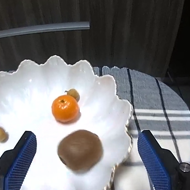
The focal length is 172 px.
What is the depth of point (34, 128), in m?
0.296
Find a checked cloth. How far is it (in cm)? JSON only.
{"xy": [162, 134], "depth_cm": 27.7}
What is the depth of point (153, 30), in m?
0.711
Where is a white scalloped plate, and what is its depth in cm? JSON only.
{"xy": [17, 107], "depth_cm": 32.0}
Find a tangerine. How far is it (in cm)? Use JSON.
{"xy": [65, 108], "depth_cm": 28.3}
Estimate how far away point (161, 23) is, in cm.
68.2
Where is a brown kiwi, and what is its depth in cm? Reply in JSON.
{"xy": [81, 151], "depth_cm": 21.5}
